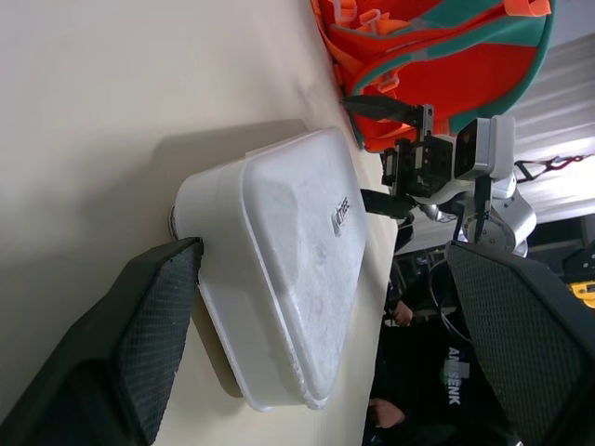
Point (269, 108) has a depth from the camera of 21.7 centimetres.
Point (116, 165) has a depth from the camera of 10.1 centimetres.
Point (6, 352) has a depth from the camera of 7.0 centimetres.
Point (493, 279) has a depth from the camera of 8.0 centimetres.
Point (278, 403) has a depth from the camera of 12.2 centimetres.
